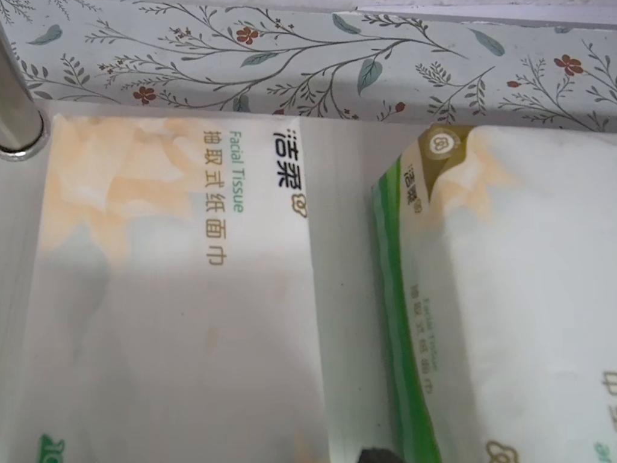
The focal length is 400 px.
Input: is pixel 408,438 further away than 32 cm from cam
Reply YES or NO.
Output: NO
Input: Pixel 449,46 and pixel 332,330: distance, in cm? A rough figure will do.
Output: 25 cm
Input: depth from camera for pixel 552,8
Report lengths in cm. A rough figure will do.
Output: 39 cm
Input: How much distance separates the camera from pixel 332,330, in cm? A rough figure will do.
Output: 18 cm
